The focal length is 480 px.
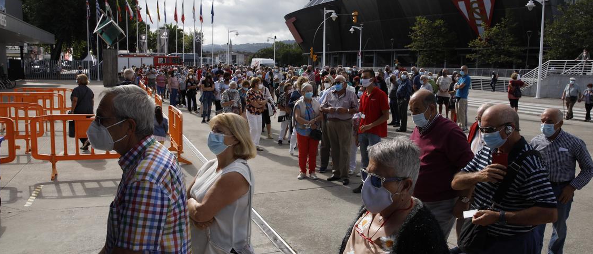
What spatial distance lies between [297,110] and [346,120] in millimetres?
966

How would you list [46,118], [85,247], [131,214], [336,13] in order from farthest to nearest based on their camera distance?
[336,13] > [46,118] > [85,247] > [131,214]

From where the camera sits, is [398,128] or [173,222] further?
[398,128]

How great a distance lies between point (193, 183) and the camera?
3.29m

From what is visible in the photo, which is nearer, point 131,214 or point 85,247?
point 131,214

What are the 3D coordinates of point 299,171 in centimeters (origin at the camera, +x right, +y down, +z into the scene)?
(6, 81, 883)

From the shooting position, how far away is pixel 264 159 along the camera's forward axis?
10.3 m

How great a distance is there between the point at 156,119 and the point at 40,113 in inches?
232

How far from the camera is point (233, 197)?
295 centimetres

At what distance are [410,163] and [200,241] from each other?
1430 mm

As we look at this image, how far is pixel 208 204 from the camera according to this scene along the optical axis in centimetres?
290

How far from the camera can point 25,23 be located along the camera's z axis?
30139 mm

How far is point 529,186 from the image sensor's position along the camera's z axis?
9.82 ft

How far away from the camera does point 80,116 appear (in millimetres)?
8991

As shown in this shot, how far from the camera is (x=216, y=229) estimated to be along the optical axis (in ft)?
9.82

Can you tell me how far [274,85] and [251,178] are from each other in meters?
19.9

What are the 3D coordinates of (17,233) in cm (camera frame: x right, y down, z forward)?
(-331, 126, 567)

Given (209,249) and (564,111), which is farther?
(564,111)

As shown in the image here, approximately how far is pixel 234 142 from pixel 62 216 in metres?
4.22

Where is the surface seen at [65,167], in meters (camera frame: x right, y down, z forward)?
(-4.43, 0.78, 9.19)

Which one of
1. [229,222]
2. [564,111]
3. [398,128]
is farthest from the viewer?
[564,111]

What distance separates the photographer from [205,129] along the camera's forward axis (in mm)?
14362

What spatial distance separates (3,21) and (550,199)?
26280 millimetres
